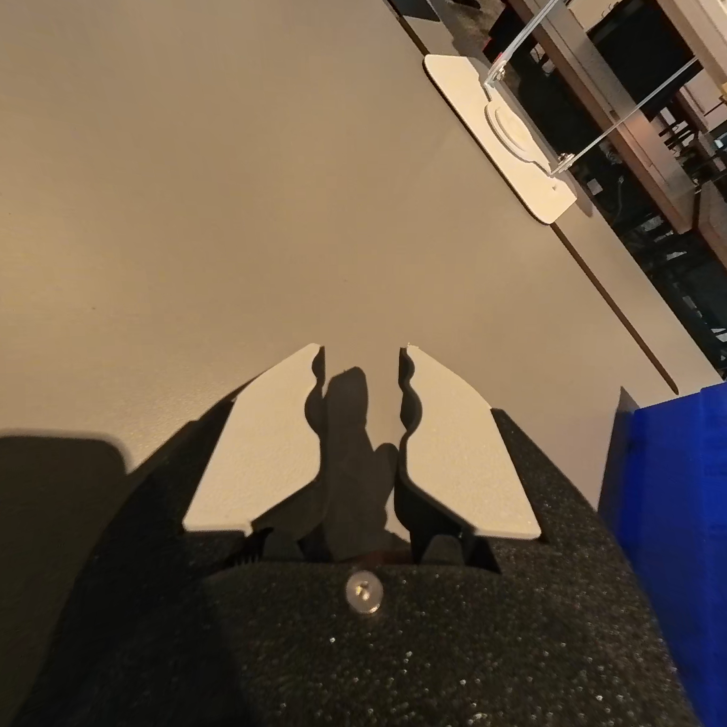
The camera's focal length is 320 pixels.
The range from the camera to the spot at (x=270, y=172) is 19.1cm.
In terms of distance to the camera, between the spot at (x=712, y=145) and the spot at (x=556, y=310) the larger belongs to the spot at (x=712, y=145).
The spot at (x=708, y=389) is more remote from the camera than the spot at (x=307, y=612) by 21.6cm.
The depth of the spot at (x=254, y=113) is 20.1cm.
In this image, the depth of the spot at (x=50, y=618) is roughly 9.0cm.
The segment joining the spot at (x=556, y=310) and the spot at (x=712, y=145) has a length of 361.9cm.
